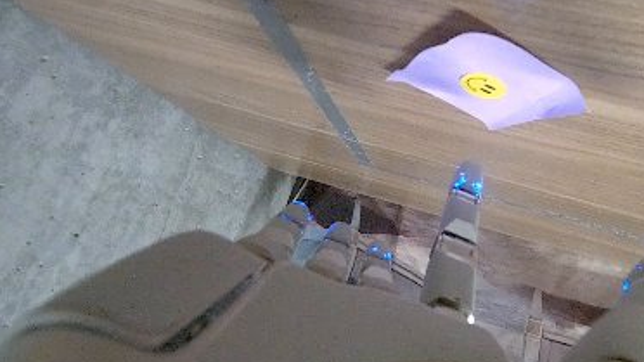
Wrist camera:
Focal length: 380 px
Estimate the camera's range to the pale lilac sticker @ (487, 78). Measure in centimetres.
about 17.4 centimetres
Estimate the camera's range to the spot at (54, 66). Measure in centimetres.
about 38.9 centimetres
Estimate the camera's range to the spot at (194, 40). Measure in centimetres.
about 28.1 centimetres
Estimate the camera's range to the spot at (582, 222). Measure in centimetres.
about 37.0 centimetres
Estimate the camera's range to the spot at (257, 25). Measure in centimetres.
about 22.5 centimetres
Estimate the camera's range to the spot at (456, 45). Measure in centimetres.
about 15.1 centimetres
